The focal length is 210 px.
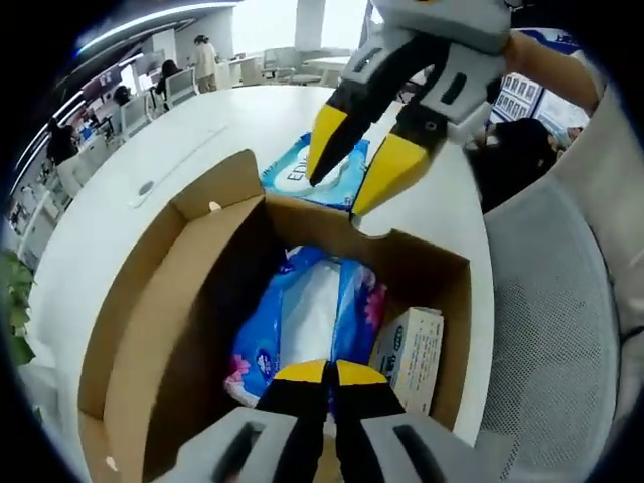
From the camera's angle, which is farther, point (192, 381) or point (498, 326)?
point (498, 326)

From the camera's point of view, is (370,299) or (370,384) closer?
(370,384)

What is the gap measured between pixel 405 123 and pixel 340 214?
0.069 meters

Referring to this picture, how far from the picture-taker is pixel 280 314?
0.435ft

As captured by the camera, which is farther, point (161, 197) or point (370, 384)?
point (161, 197)

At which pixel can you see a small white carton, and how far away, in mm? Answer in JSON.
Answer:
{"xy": [413, 347], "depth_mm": 118}

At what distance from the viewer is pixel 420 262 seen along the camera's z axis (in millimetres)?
140

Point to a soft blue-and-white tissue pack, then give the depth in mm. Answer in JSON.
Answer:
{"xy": [302, 312], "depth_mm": 136}

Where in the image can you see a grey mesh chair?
(553, 332)

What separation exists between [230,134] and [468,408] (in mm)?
597

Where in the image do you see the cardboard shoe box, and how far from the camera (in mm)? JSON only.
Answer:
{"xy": [423, 252], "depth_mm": 132}

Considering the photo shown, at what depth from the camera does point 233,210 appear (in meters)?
0.147

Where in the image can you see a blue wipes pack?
[340, 168]

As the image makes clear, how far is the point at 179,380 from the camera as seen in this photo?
0.086 m

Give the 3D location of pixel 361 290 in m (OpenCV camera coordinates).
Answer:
(0.020, 0.019, 0.143)

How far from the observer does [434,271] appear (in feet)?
0.465

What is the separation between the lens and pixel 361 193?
0.102m

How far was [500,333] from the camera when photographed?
7.64 inches

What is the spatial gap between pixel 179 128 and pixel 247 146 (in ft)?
1.162

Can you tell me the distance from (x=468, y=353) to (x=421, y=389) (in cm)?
3.6

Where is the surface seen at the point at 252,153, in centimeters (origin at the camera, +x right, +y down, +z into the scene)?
(-5.7, -7.9, 13.0)

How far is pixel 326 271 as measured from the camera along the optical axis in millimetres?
153
